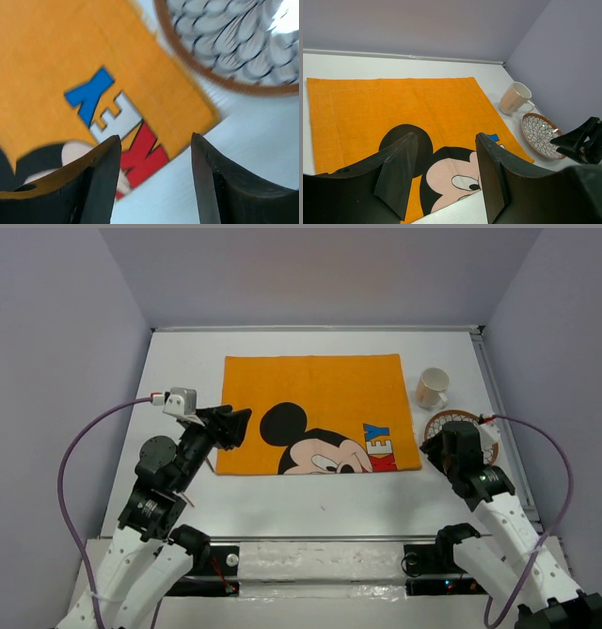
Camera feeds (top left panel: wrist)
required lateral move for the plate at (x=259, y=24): right
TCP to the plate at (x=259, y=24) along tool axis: 4.6in
